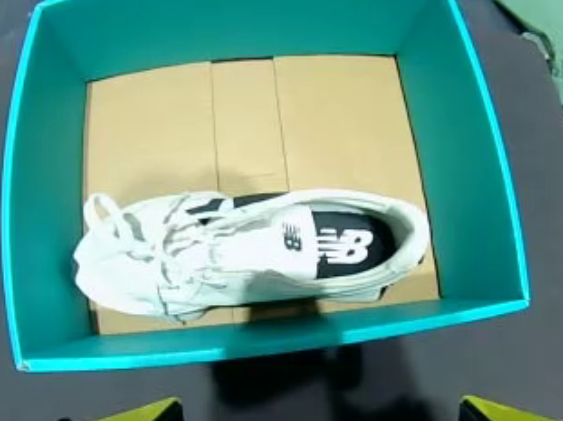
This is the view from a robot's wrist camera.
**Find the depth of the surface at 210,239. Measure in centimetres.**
27.0 cm

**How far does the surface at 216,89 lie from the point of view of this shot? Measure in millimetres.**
391 mm

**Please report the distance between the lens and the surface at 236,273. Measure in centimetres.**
26.1 cm

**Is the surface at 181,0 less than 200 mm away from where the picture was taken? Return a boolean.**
false

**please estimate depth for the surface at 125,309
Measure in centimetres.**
29.0 cm

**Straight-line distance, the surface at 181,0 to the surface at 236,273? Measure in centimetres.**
24.3 cm

